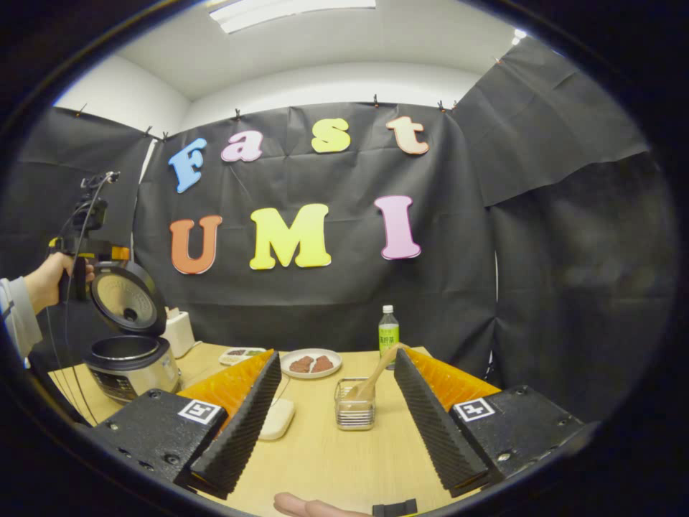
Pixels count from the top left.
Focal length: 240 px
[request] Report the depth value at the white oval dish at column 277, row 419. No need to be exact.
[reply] About 33 cm
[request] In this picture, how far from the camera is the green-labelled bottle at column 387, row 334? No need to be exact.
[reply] About 65 cm
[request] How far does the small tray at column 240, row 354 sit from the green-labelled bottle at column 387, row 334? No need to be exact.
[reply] About 54 cm
